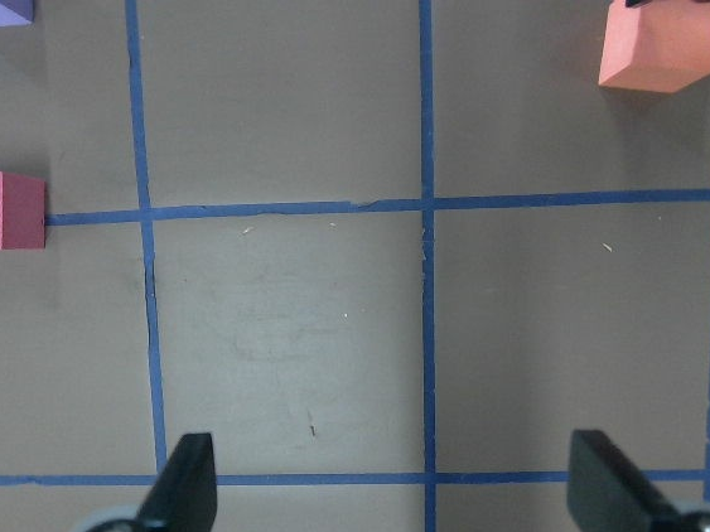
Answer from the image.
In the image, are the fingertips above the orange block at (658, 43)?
No.
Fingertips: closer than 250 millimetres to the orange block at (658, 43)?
No.
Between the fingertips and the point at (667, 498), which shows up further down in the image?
The point at (667, 498).
